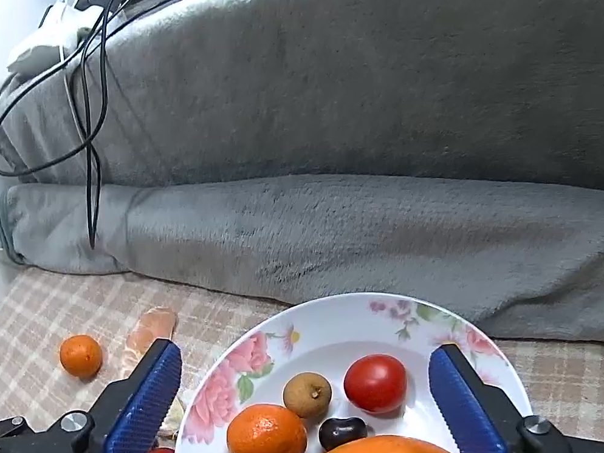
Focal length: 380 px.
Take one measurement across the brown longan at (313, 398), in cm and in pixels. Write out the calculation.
True size: about 2.6 cm
Edges: (288, 380), (328, 409)
Size in the image = sqrt((328 - 288)^2 + (409 - 380)^2) = 49 px
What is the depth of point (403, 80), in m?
0.173
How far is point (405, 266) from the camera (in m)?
0.213
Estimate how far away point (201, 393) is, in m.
0.192
